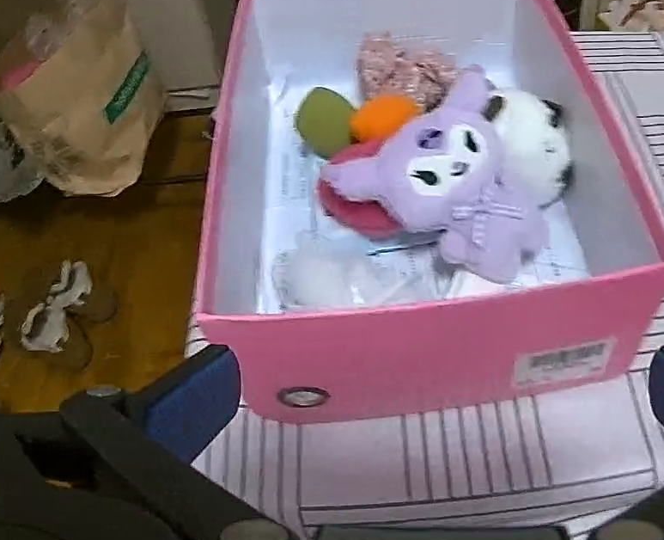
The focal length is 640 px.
Operator: Which of the purple plush seen at <457, 187> and pixel <638, 155> is the camera farther from? Answer in JSON.
Robot: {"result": "pixel <638, 155>"}
Operator: Of the two, the white toy seen at <539, 140> and the pink box seen at <431, 351>, which one is farther back? Answer in JSON.
Robot: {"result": "white toy"}
Operator: Which object has the greater depth, pixel <313, 125> or pixel <240, 277>? Answer in JSON.
Robot: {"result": "pixel <313, 125>"}
